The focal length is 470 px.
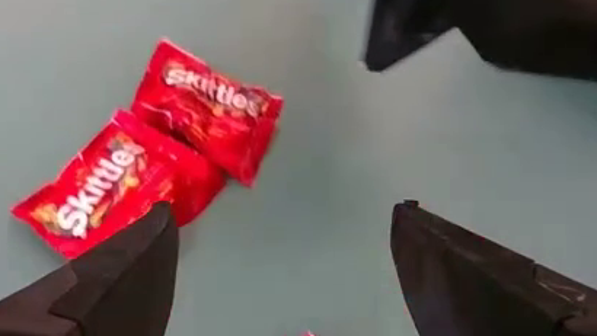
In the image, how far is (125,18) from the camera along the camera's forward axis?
0.962 ft

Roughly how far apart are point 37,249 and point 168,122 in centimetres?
8.9

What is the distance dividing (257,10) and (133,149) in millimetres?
159

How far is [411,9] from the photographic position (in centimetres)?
22.2

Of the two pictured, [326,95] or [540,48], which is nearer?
[540,48]

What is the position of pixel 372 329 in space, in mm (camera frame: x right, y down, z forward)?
(33, 73, 223)

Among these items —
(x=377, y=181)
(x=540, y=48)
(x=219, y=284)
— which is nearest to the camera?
(x=540, y=48)

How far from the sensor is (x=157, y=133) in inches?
9.41

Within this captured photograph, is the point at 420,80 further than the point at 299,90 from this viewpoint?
Yes

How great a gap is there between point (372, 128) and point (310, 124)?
0.130ft

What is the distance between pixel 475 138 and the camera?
31.9cm

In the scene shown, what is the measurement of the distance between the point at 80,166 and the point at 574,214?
0.285 m

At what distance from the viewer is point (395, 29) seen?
23.6cm

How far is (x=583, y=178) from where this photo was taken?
0.327 m

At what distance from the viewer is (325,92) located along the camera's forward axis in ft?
1.001

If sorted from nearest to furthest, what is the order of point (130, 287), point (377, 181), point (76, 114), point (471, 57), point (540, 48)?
point (130, 287)
point (540, 48)
point (76, 114)
point (377, 181)
point (471, 57)

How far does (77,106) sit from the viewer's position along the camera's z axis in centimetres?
24.4

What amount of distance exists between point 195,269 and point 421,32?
156mm

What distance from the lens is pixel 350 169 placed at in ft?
0.898

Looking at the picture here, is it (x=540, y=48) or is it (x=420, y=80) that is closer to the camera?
(x=540, y=48)

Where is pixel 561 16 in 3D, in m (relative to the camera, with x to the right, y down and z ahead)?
(0.074, -0.043, 0.139)

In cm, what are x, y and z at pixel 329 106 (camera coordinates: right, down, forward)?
(1.9, -3.9, 29.8)
